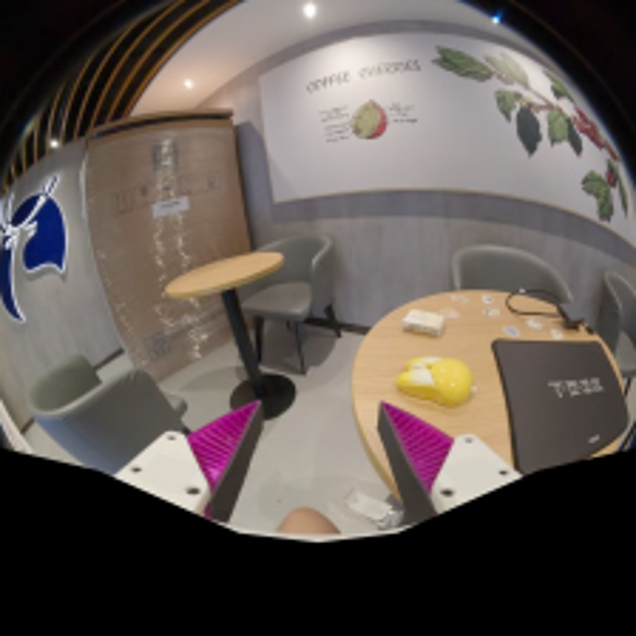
what depth is the smaller round table at <225, 276> at
A rough figure will do. Tell me briefly.
89 cm, roughly.

For this image, determine the depth of the spot at pixel <109, 285>. A rough figure will do. Answer in a sentence.
It's 112 cm away.

What is the distance between the camera and the spot at pixel <168, 171>? A rough figure will do. Tell me briefly.
About 123 cm from the camera.

Let me know the depth of the spot at pixel <450, 376>. A rough figure will do. Tell me briefly.
About 25 cm.

Determine whether the spot at pixel <231, 265> is positioned at a distance of less than 200 cm from the camera. Yes or no?
Yes

Who's closer to the camera, the spot at pixel <123, 359> or the spot at pixel <291, 393>? Answer in a sentence.
The spot at pixel <291, 393> is closer.

Distance, the smaller round table at <225, 276> to the spot at pixel <231, 265>? A rough figure will do. Tell me briefly.
21 cm

